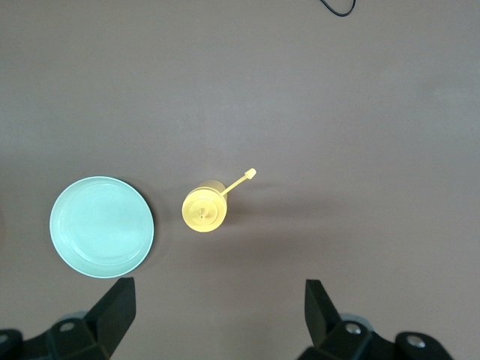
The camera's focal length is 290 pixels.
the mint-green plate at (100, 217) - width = 195mm
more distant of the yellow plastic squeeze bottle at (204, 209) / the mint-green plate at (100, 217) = the mint-green plate
